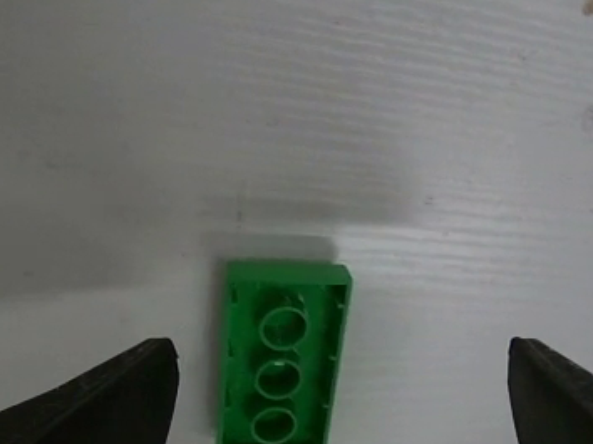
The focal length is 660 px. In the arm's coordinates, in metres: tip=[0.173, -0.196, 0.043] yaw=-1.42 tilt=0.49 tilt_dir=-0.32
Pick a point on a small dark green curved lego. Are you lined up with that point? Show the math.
Small dark green curved lego: pixel (285, 305)
Spot straight below the gripper: (318, 303)
Error right in the image ≈ -0.009 m
Error up in the image ≈ 0.001 m
Image right, in the arm's axes = (cos(yaw), sin(yaw)) = (cos(-1.42), sin(-1.42)) = (0.150, -0.989)
Image up, in the arm's axes = (-sin(yaw), cos(yaw)) = (0.989, 0.150)
Move = error right × image right + error up × image up = -0.009 × (0.150, -0.989) + 0.001 × (0.989, 0.150) = (0.000, 0.009) m
Target = tip + move = (0.173, -0.196) + (0.000, 0.009) = (0.173, -0.187) m
Distance to move = √(0.000² + 0.009²) = 0.009 m
Lined up (within 0.02 m)? 0.009 < 0.02, so yes
